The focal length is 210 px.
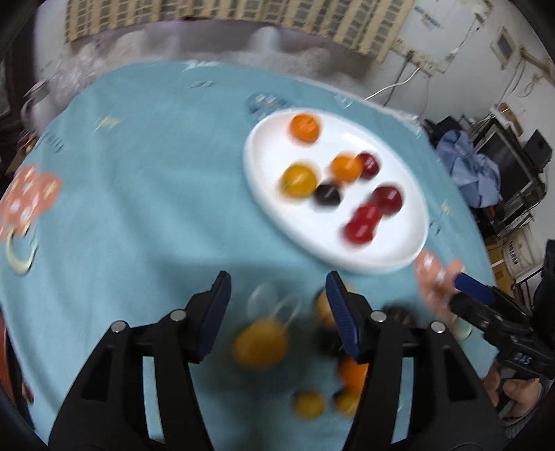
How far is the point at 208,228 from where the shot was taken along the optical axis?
18.7 centimetres

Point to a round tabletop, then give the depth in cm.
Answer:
(145, 194), 18.3 cm

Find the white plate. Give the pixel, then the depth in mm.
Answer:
[271,146], 257 mm

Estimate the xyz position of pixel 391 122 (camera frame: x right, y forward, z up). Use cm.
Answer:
(29.1, 44.6, 25.0)

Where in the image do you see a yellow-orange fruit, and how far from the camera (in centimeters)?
(260, 343), 12.7 centimeters

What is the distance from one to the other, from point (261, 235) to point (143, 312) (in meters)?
0.126

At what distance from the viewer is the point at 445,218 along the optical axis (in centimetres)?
30.0

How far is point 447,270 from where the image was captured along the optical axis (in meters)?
0.242

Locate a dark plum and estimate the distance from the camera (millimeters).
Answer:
(327, 195), 216 millimeters

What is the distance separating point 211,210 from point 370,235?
15.9 cm

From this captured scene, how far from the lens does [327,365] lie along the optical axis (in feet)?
0.491

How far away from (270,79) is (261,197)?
34.6cm

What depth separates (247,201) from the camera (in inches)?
8.39

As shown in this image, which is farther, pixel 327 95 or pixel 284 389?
pixel 327 95

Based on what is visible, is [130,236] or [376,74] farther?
[376,74]

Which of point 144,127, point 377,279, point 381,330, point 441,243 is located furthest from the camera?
point 441,243

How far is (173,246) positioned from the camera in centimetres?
16.8

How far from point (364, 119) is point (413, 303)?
0.381 metres

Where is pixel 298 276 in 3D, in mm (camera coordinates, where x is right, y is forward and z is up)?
(19, 187, -51)

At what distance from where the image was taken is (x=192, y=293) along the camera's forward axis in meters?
0.154

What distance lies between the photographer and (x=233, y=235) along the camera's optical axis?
7.51 inches
